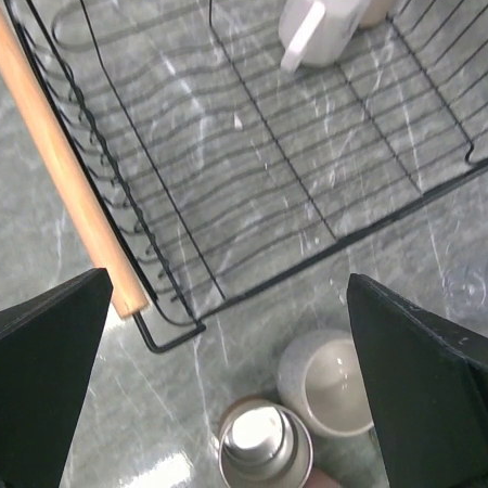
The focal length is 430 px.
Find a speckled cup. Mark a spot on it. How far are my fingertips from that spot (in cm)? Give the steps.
Where the fingertips would meet: at (227, 281), depth ≈ 14.9 cm
Speckled cup: at (319, 374), depth ≈ 38.2 cm
Forward = object depth - fingertip depth = 38.2 - 14.9 = 23.3 cm
Right of the fingertips ≈ 7.3 cm
Down from the fingertips ≈ 11.2 cm
Straight-line distance = sqrt(forward^2 + right^2 + down^2) = sqrt(23.3^2 + 7.3^2 + 11.2^2) = 26.9 cm
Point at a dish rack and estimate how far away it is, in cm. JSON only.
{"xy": [235, 170], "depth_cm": 47.8}
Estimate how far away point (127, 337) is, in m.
0.425
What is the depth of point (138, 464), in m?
0.402
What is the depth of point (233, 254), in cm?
45.6
